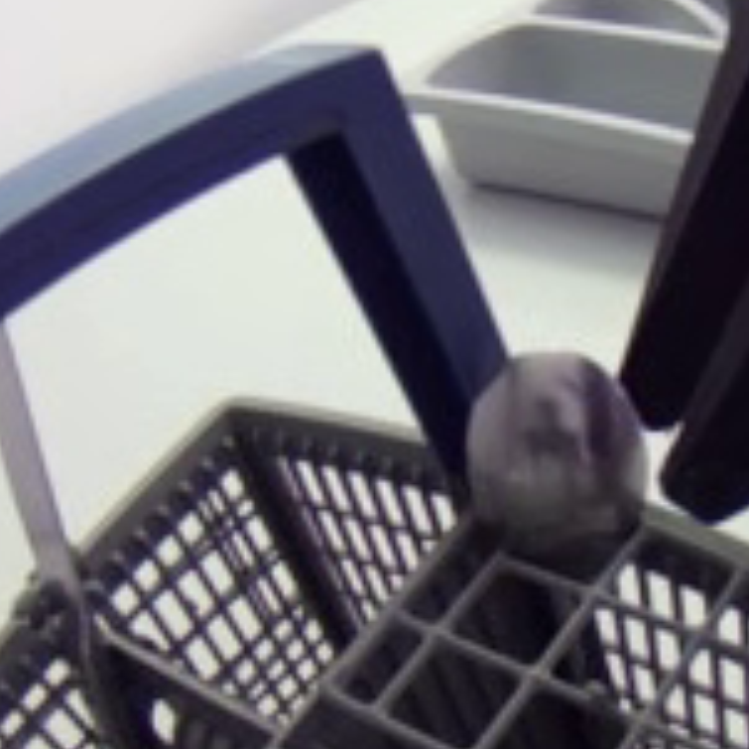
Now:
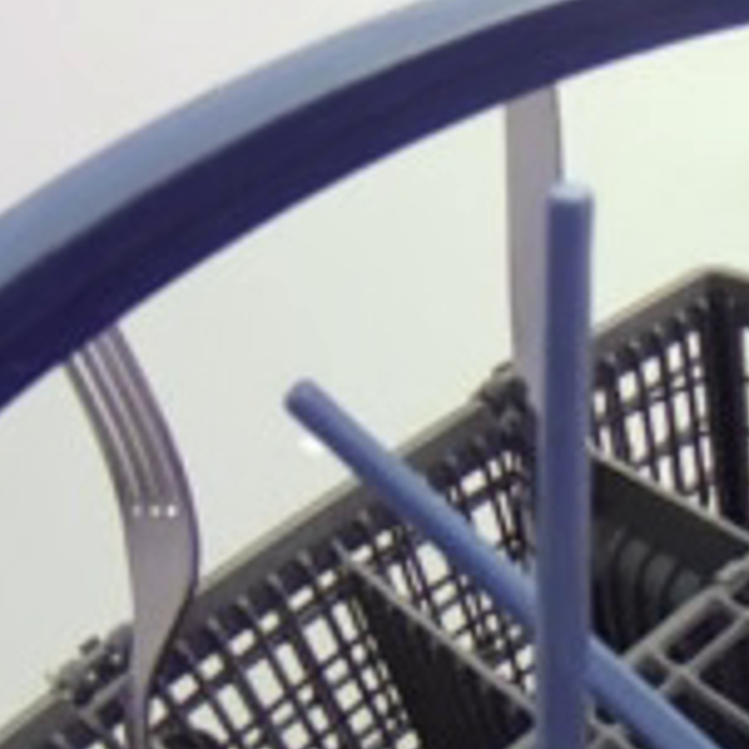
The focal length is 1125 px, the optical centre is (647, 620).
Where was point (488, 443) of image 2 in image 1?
[35, 659]
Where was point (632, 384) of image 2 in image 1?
[179, 543]
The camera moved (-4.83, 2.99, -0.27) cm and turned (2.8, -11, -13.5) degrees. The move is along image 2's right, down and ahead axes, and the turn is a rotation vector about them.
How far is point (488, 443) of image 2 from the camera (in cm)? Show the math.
Same point in image 1: (35, 659)
Lens distortion: too large to triangulate
Depth by eye ≈ 22.2 cm
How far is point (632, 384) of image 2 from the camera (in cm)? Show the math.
Same point in image 1: (179, 543)
Lens distortion: too large to triangulate
Depth by eye ≈ 25.1 cm
